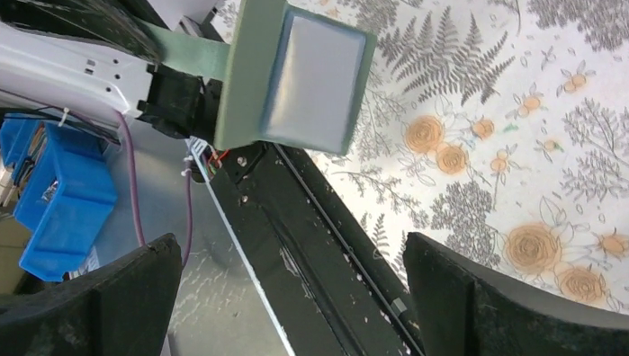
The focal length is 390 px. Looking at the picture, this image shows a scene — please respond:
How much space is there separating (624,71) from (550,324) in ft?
1.12

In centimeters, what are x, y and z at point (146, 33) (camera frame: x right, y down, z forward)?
(-8.8, -7.6, 20.1)

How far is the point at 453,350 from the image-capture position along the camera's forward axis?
10.5 cm

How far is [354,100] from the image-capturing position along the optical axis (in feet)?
0.88

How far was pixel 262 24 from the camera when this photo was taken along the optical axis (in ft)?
0.76

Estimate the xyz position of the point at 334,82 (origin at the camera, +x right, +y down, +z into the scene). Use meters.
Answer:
(0.013, -0.063, 0.262)

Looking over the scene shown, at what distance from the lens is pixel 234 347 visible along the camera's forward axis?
0.49m

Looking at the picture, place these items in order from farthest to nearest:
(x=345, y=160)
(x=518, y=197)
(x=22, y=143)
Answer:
(x=22, y=143) > (x=345, y=160) > (x=518, y=197)

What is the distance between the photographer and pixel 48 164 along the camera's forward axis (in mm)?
770

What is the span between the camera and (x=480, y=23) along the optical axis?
0.40 m

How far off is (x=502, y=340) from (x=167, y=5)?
81.7 cm

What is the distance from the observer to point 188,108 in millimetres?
490

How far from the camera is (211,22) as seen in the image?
0.72 metres

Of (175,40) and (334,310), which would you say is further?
(334,310)

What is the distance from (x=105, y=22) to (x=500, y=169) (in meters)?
0.32

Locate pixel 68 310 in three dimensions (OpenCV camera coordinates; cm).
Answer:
(-4.9, 2.7, 7.4)

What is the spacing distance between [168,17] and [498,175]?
2.218ft

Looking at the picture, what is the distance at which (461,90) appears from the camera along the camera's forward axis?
0.39 m

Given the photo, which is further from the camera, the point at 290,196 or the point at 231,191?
the point at 231,191

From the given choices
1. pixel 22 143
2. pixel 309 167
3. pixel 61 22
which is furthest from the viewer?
pixel 22 143

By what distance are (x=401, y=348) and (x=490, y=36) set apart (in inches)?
12.31

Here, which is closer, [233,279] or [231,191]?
[233,279]

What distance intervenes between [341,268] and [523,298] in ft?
1.15
